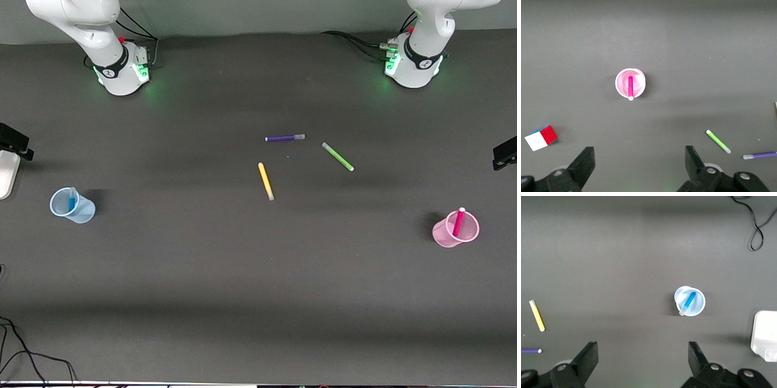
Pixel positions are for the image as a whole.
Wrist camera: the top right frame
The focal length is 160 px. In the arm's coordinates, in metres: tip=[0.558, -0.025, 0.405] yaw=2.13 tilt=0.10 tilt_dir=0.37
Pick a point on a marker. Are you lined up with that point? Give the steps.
Marker: at (630, 87)
Going straight down, the gripper lands at: (649, 93)
Error right in the picture ≈ -0.054 m
Error up in the picture ≈ 0.036 m
Picture right, in the arm's axes = (cos(yaw), sin(yaw)) = (cos(2.13), sin(2.13)) = (-0.531, 0.848)
Picture up, in the arm's axes = (-sin(yaw), cos(yaw)) = (-0.848, -0.531)
Move = error right × picture right + error up × picture up = -0.054 × (-0.531, 0.848) + 0.036 × (-0.848, -0.531) = (-0.002, -0.065) m
New position = tip + move = (0.558, -0.025) + (-0.002, -0.065) = (0.556, -0.090) m
Length of the move = √((-0.002)² + (-0.065)²) = 0.065 m
Lined up (within 0.02 m)? 0.065 ≥ 0.02, so no
